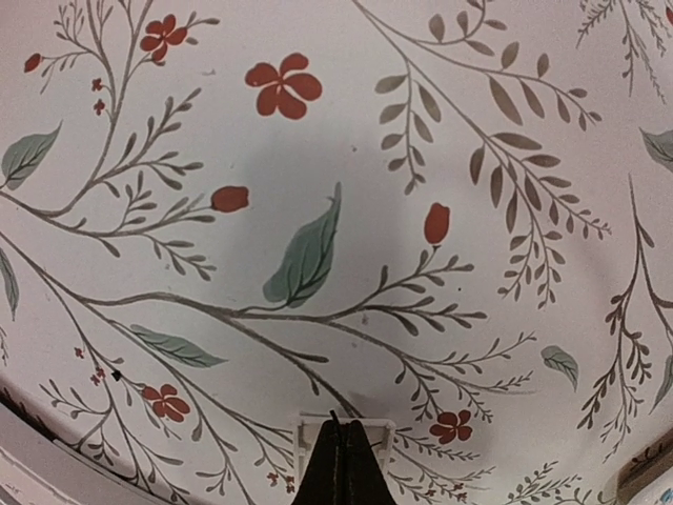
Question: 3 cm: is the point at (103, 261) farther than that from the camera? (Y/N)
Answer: Y

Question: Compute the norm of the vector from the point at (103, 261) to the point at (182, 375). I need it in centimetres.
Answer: 3.9

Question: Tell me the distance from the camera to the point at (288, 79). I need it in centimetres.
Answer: 7.5

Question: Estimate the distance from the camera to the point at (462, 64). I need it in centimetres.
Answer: 7.4

